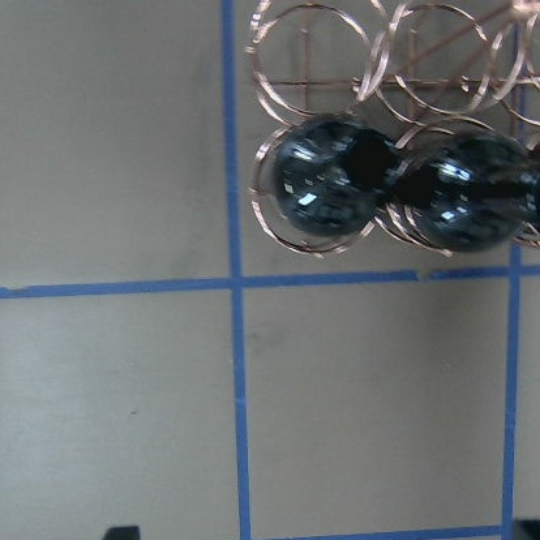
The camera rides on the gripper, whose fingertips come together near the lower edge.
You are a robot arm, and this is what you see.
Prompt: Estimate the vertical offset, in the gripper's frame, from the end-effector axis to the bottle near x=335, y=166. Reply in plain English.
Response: In the gripper's frame, the vertical correction needed to align with the bottle near x=335, y=166 is 11.7 cm up.

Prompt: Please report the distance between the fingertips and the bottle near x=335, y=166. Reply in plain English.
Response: Straight-line range from the fingertips to the bottle near x=335, y=166: 21.4 cm.

